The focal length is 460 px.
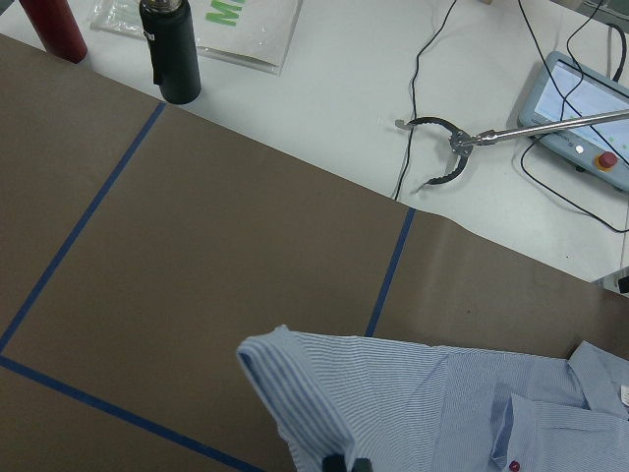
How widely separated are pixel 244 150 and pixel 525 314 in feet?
1.517

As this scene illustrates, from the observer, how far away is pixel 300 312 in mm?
596

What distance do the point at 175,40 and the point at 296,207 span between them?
0.303 metres

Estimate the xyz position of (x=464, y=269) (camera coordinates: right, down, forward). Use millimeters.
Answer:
(213, 44, 651)

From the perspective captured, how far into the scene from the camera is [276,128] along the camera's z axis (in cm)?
80.9

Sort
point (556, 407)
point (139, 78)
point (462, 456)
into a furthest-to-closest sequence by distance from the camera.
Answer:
point (139, 78) → point (556, 407) → point (462, 456)

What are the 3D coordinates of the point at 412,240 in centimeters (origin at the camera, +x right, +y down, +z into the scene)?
(13.9, 0.2, 65.5)

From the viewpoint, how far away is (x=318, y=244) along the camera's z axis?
63.2 centimetres

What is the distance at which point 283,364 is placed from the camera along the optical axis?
0.196 meters

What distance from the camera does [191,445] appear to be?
1.711 ft

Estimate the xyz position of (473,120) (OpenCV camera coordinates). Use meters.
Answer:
(0.304, -0.227, 0.878)

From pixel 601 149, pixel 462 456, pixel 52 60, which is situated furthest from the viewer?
pixel 601 149

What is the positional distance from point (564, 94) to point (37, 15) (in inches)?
36.84

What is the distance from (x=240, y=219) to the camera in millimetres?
628

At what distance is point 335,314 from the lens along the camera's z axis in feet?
1.975

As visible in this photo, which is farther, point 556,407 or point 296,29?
point 296,29

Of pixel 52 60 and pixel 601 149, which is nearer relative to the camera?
pixel 52 60

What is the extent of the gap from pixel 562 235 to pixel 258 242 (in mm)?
556

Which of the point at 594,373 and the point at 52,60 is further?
the point at 52,60

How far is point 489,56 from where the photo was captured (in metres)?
0.942

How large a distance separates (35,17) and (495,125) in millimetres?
810

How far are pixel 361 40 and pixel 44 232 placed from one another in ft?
2.186

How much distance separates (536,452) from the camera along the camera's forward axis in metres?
0.572
